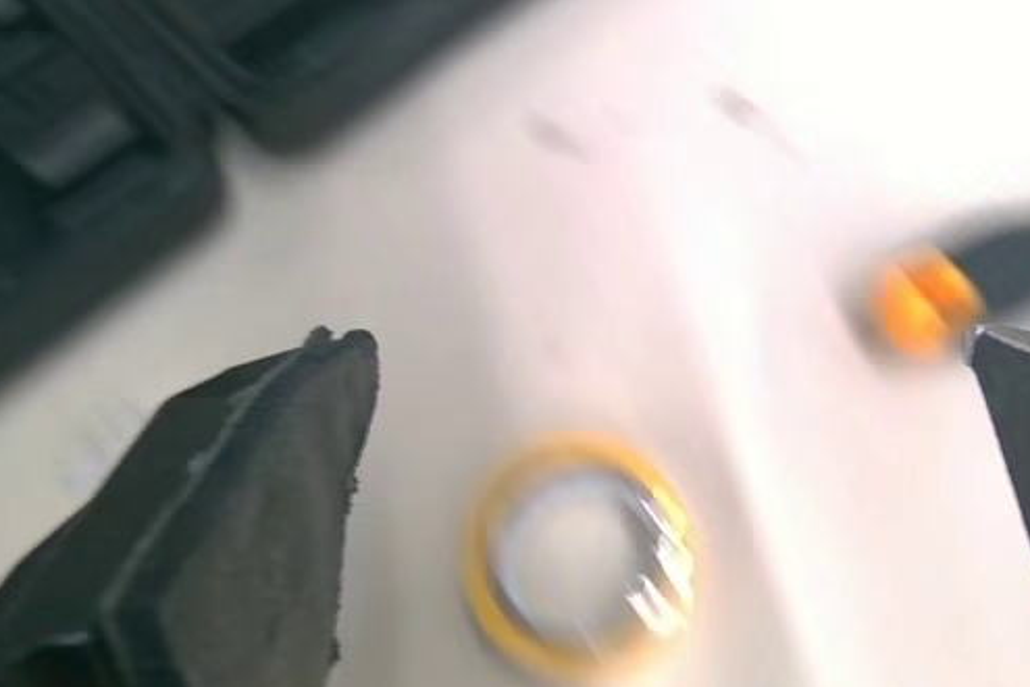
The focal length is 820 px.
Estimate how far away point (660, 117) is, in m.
0.22
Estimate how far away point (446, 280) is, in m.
0.20
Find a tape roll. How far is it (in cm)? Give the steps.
Position in the image: (579, 556)
Opposite edges: (580, 434), (580, 679)
Apparent size = 679 − 434 = 245 px
True size ≈ 4.8 cm
Depth = focal length × true size ÷ apparent size = 820 × 4.8 ÷ 245 = 16.1 cm
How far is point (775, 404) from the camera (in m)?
0.18
